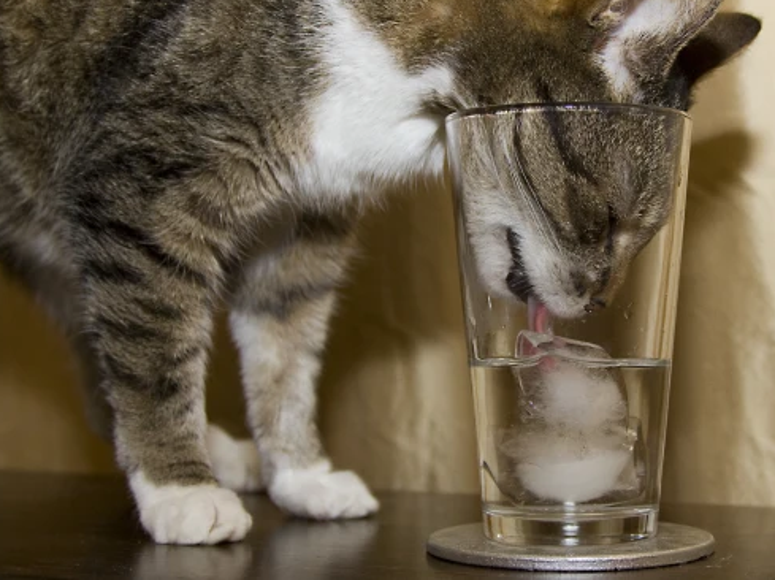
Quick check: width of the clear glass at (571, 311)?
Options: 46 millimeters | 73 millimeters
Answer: 73 millimeters
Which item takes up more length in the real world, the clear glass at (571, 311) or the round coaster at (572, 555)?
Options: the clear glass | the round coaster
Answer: the clear glass
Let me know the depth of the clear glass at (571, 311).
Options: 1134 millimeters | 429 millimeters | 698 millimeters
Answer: 698 millimeters
